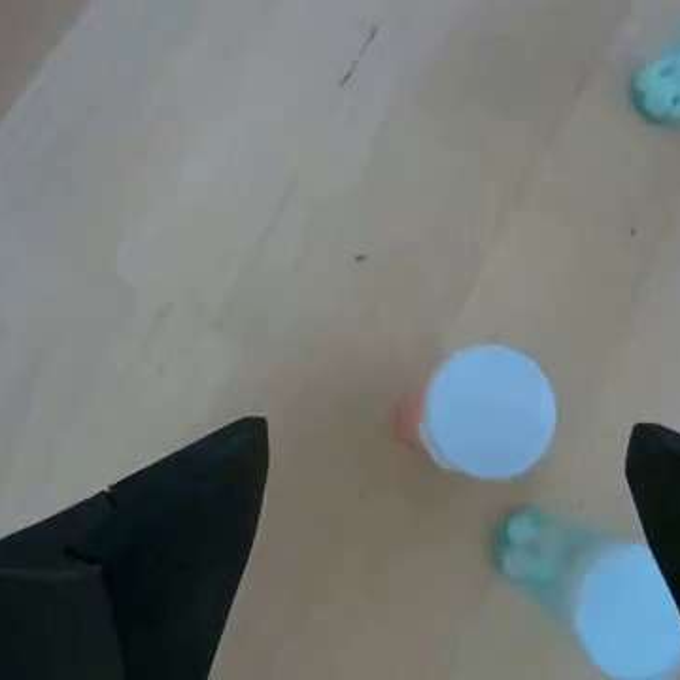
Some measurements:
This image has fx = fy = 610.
Q1. Turn the image a quarter turn counterclockwise. Which of the white cap seen at 488,410 or the pale green bottle seen at 616,605 would then be further right?
A1. the pale green bottle

Q2. Which side edge of the image does the white cap seen at 488,410 manage to be nearer to than the pale green bottle seen at 616,605, left or right?
A2. left

Q3. Which should a helper touch first if told to work through the objects from left to right in this photo, the white cap seen at 488,410 or the pale green bottle seen at 616,605?
A3. the white cap

